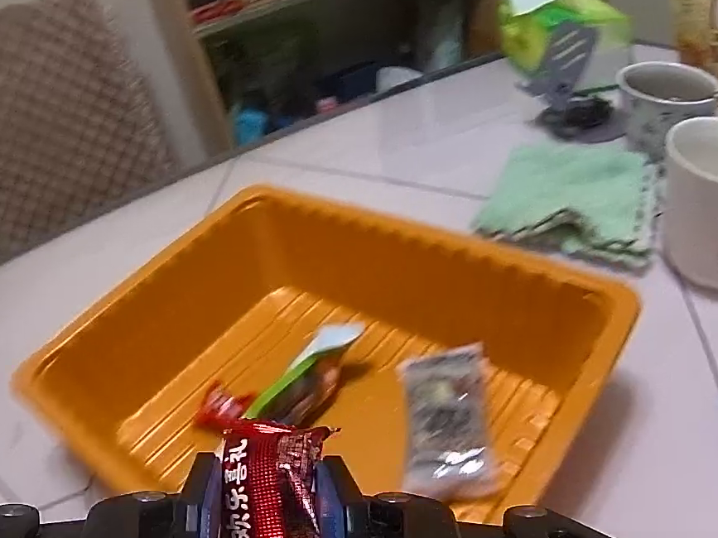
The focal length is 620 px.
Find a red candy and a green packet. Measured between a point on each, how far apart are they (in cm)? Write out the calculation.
Red candy: pixel (267, 487), depth ≈ 13.4 cm
Green packet: pixel (309, 382), depth ≈ 33.3 cm
Offset across the image ≈ 2.2 cm
Depth offset = 33.3 − 13.4 = 19.9 cm
Distance = √(offset across the image² + depth offset²) = √(2.2² + 19.9²) = 20.0 cm
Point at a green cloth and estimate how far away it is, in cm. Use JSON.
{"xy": [571, 199], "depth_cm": 38.1}
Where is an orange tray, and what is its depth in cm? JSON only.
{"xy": [272, 266], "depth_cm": 43.0}
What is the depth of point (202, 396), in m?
0.381
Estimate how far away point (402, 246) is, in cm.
34.3
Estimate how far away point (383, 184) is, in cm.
50.9
